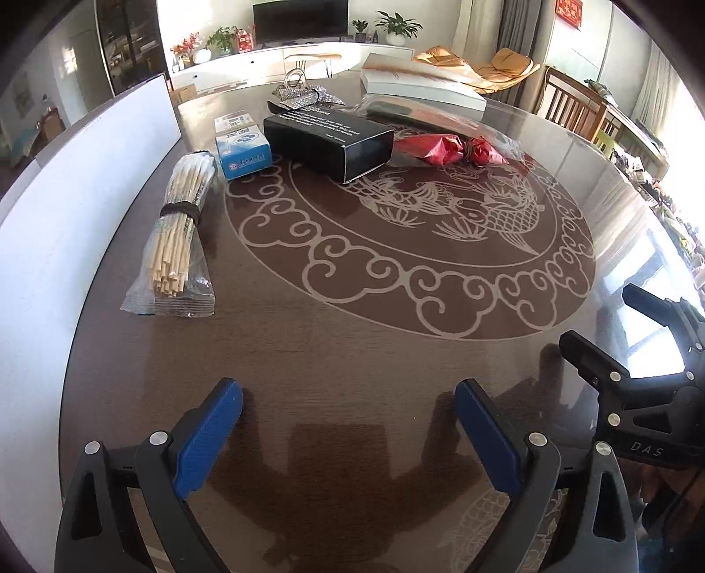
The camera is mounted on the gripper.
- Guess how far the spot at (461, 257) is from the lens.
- About 0.159 meters
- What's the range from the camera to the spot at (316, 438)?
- About 0.108 meters
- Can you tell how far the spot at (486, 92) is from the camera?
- About 1.338 meters
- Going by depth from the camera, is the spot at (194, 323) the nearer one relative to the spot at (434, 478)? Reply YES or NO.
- NO
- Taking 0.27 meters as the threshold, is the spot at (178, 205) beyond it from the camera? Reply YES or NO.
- NO
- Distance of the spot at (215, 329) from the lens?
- About 0.132 meters
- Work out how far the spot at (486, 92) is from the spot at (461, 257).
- About 2.188 meters
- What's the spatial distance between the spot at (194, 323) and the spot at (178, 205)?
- About 0.077 meters
